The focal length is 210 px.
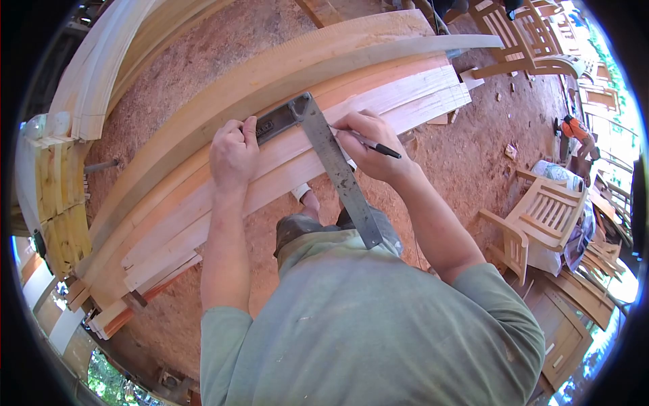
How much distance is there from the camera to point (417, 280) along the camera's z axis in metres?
0.296

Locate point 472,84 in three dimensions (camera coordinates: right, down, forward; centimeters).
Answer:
(108.3, -91.2, 109.8)

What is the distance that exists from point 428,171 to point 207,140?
139.0 centimetres

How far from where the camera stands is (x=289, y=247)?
54.3 centimetres

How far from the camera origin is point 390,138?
0.283 metres

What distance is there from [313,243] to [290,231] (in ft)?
0.453

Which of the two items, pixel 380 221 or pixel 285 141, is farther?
pixel 380 221

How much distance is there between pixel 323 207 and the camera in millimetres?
1353

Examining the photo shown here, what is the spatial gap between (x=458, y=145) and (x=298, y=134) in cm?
143.8

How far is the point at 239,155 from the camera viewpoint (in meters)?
0.302

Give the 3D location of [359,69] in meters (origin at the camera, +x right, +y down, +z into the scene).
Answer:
(0.063, -0.285, 0.367)

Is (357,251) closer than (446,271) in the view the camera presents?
No

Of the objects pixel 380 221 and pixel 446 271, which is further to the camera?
pixel 380 221

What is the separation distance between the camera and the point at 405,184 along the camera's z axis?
0.306 m

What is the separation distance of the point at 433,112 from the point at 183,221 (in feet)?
1.950

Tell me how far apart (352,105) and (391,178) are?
15.9cm

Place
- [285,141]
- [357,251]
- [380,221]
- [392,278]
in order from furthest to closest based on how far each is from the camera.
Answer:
[380,221]
[357,251]
[285,141]
[392,278]

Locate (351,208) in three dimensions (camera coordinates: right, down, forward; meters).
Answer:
(0.043, 0.007, 0.414)

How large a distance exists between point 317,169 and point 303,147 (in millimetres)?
52

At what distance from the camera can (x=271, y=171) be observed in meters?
0.372

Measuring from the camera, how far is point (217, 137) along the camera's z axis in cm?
30.0

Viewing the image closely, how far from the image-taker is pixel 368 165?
0.970 feet

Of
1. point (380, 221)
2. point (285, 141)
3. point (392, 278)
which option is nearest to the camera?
point (392, 278)
